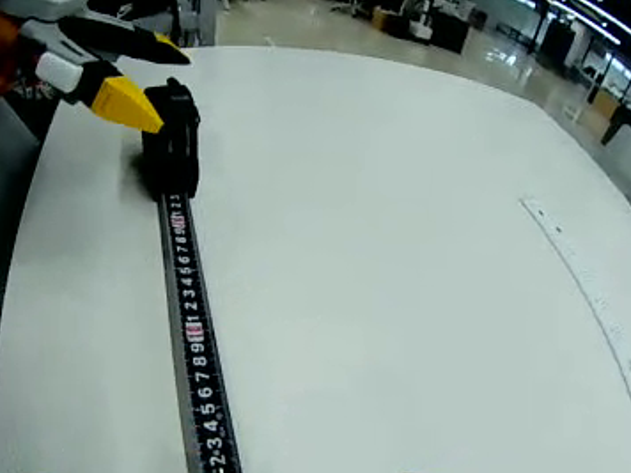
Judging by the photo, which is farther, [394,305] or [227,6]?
[227,6]

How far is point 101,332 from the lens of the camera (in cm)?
20.5

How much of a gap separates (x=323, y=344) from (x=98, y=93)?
0.227 metres

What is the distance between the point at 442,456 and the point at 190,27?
1144 mm

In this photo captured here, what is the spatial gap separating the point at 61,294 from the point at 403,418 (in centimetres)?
24.9

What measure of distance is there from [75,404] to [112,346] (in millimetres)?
45

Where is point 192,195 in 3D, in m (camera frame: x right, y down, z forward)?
(-0.102, -0.036, 0.304)

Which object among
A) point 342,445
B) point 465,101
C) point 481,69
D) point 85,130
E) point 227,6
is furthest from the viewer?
point 481,69

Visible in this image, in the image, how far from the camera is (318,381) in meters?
0.221

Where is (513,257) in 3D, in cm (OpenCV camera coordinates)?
(21.6, 1.3, 36.7)

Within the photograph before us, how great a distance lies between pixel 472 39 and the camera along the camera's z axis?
16.065ft

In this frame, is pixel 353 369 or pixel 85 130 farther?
pixel 85 130

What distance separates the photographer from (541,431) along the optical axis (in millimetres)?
234

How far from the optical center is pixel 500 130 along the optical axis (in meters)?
0.639

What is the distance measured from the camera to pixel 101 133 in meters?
0.358

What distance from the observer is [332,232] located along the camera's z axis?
0.316 metres

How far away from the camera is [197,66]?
522 mm
